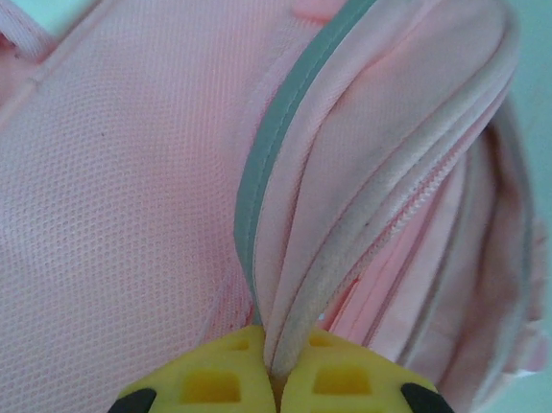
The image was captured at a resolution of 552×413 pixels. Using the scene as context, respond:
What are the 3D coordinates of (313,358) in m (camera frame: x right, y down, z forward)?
(0.007, 0.030, 0.073)

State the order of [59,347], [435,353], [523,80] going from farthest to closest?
[523,80] → [435,353] → [59,347]

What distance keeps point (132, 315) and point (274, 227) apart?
0.244 ft

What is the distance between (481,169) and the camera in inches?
7.29

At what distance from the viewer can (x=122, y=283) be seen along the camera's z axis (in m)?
0.132

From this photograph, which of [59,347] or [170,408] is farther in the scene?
[59,347]

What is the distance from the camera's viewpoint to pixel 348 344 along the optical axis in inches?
3.17

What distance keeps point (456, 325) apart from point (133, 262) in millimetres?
145

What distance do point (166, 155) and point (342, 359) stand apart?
108mm

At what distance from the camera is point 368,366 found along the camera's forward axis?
7.0 centimetres

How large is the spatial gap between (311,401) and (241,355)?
20 millimetres

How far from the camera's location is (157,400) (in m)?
0.060

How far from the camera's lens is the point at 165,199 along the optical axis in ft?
0.477

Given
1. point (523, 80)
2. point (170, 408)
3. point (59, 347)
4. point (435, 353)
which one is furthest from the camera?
point (523, 80)

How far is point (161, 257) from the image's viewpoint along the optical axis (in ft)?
0.452

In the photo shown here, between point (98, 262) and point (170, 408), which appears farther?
point (98, 262)

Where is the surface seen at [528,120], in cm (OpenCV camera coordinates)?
(18.4, -6.3, 27.3)

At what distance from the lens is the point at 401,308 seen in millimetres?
165

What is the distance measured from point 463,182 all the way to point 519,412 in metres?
0.164

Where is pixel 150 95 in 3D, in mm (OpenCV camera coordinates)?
(-52, -46, 154)

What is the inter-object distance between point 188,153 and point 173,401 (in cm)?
10.9

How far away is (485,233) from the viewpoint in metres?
0.184
